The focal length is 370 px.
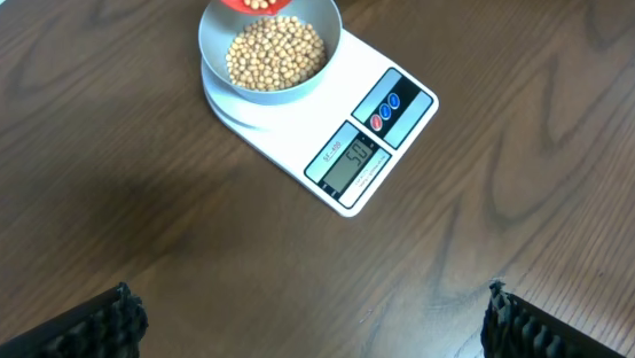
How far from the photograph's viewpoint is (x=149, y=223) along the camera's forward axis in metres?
0.35

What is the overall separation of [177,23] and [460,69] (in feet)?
1.02

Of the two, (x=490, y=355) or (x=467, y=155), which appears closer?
(x=490, y=355)

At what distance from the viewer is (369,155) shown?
348mm

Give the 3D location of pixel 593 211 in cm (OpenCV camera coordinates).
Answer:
(26.0, 3.1, 34.9)

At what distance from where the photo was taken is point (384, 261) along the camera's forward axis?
1.105 ft

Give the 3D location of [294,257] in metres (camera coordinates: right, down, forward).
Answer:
(-0.021, 0.071, 0.339)

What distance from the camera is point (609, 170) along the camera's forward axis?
0.36 m

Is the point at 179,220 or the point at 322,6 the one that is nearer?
the point at 322,6

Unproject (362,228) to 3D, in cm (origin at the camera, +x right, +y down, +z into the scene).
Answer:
(4.2, 4.6, 34.5)

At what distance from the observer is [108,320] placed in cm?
8.4

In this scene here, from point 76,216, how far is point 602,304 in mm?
488

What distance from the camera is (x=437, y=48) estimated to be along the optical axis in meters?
0.40

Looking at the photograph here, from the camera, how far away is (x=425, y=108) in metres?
0.36

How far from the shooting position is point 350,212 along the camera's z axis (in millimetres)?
336

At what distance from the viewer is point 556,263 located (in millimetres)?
336

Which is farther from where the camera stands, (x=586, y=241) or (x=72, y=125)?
(x=72, y=125)

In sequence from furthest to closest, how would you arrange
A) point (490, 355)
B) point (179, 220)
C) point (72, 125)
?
point (72, 125) > point (179, 220) > point (490, 355)

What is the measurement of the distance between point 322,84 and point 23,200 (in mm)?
310

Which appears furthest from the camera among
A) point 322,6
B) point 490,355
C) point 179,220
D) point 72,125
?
point 72,125

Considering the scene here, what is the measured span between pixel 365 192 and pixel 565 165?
0.663 feet

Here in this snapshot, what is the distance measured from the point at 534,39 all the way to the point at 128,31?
0.44 m

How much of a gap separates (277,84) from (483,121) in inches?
8.20
